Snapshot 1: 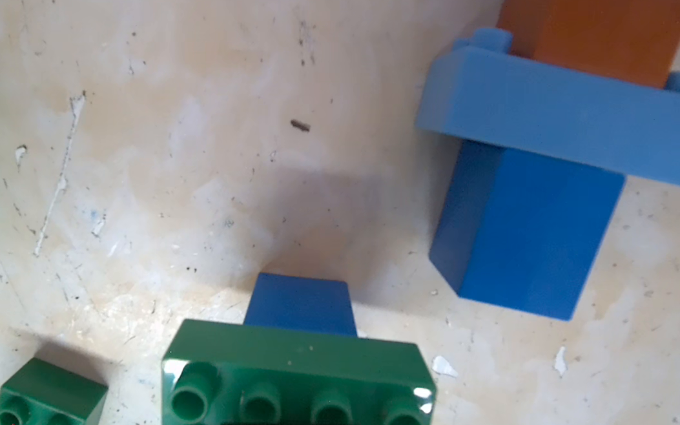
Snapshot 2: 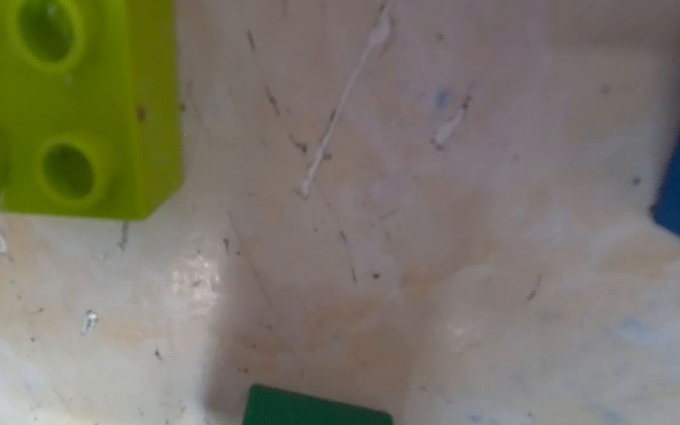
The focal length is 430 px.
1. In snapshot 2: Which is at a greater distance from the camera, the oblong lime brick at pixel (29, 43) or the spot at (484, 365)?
the spot at (484, 365)
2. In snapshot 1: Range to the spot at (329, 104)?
14.2 centimeters
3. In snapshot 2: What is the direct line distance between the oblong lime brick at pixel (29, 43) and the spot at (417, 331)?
7.8 centimeters
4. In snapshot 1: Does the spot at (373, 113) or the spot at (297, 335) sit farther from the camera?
the spot at (373, 113)
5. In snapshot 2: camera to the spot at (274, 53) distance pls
7.2 centimeters
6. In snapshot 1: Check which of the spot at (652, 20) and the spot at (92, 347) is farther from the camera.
the spot at (92, 347)
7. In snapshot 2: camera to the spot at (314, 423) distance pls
8.6 centimeters
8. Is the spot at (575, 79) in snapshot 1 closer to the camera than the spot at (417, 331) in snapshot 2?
no
